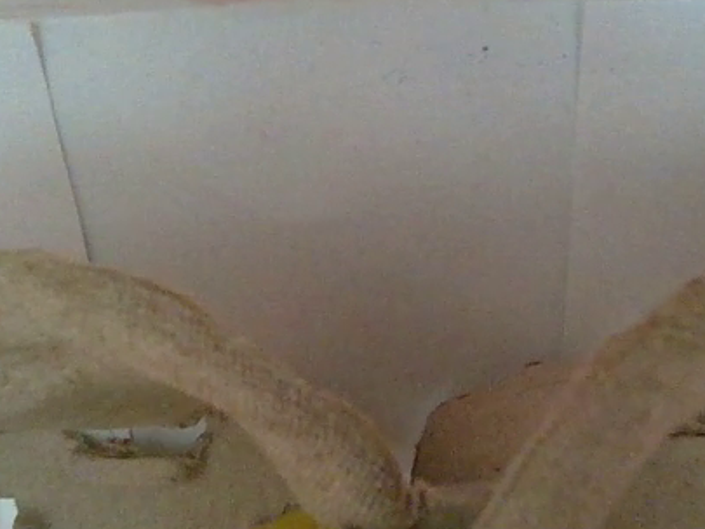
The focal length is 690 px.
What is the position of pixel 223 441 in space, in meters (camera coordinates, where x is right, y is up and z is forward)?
(-0.016, -0.023, 0.088)

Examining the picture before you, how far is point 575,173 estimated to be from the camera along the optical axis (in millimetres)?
83

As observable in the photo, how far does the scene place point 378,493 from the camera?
62mm

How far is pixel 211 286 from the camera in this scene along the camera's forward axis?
0.093 meters

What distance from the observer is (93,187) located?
0.089m

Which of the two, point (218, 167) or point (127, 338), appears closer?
point (127, 338)

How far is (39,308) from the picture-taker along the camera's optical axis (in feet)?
0.209

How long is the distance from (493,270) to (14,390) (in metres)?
0.057

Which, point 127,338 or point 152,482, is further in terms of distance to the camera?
point 152,482

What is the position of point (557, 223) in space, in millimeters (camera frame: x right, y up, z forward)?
(26, 5, 86)

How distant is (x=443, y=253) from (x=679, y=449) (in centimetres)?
3.8

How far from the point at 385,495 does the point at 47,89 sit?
0.062 m

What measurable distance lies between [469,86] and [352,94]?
1.4cm

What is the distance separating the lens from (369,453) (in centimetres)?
6.3

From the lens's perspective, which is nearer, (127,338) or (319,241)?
(127,338)

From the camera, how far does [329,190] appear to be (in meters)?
0.086

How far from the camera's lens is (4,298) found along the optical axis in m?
0.064
